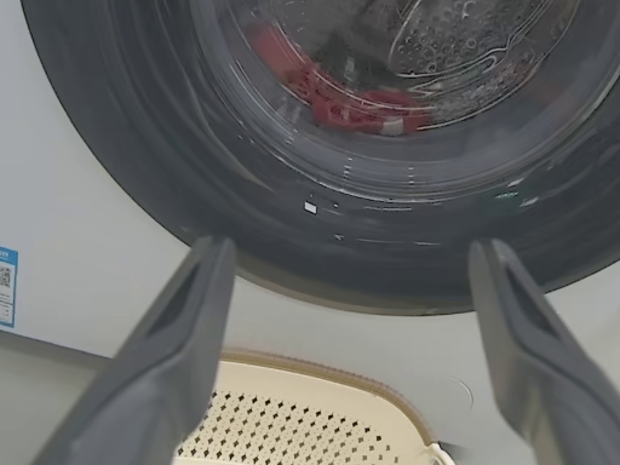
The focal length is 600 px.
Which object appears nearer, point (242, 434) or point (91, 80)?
point (91, 80)

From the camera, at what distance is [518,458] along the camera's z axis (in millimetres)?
690

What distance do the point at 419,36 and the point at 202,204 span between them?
19.5 cm

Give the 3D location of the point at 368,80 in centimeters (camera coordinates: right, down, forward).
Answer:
(4.4, -11.5, 44.6)

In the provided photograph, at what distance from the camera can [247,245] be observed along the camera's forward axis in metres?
0.426

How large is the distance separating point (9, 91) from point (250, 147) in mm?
164

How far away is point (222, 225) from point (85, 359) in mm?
262

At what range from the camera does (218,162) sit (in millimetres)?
400

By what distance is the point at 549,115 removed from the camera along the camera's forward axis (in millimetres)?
400

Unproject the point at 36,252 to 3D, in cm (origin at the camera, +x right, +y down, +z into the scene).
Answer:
(-21.6, 1.5, 49.9)

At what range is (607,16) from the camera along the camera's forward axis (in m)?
0.358

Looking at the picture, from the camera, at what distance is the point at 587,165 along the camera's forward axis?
37.7 centimetres

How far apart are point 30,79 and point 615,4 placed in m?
0.382

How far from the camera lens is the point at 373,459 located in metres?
0.530

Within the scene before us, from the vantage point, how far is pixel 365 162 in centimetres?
43.8

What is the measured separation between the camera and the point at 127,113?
376 millimetres

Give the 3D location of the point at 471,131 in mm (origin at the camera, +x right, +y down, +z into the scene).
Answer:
(123, -76, 443)

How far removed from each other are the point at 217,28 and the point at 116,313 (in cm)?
26.9

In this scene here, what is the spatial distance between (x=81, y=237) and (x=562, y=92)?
0.376 meters

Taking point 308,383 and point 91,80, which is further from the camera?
point 308,383
